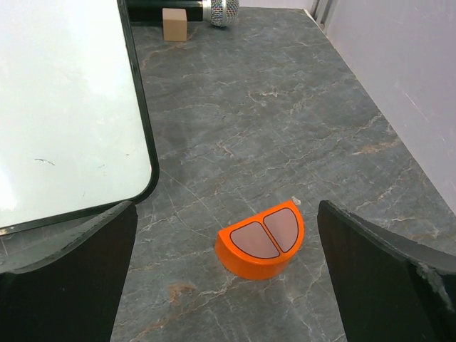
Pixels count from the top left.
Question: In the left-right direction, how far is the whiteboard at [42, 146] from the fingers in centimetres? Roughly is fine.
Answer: 12 centimeters left

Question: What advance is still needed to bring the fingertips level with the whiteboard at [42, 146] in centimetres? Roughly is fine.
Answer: approximately 6 centimeters

